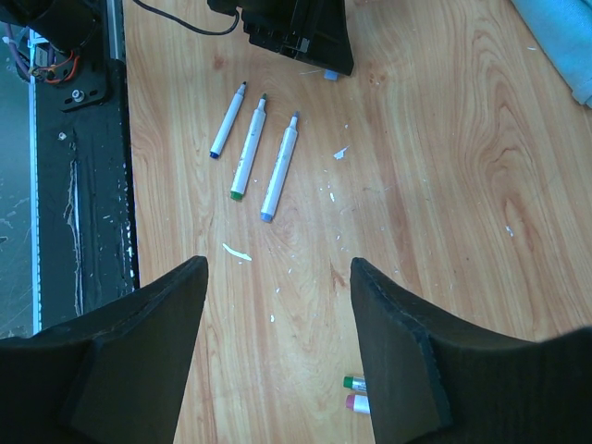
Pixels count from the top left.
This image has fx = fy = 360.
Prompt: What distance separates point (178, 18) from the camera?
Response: Around 41.5cm

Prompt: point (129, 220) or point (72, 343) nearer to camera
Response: Point (72, 343)

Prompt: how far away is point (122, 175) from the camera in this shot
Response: Around 39.8cm

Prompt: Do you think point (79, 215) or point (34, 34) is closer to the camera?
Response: Point (79, 215)

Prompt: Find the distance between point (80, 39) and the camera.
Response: Around 41.3cm

